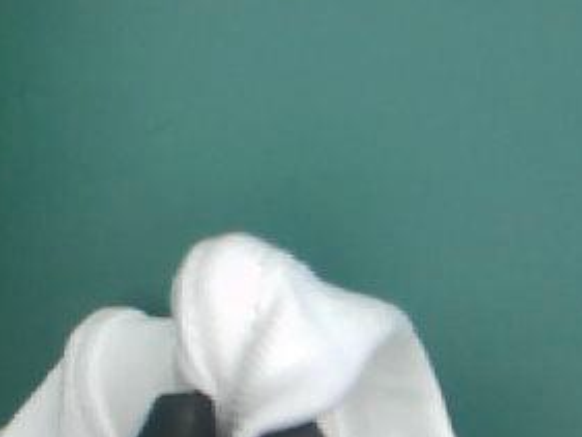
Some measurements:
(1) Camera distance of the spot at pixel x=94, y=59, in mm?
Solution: 204
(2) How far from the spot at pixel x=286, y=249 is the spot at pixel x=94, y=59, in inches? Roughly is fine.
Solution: 2
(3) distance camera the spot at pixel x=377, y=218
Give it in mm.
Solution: 204
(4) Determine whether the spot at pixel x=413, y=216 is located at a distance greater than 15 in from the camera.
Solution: No.
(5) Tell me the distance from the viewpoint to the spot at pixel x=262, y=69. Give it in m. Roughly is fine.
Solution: 0.20
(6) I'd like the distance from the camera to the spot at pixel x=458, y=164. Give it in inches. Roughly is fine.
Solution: 8
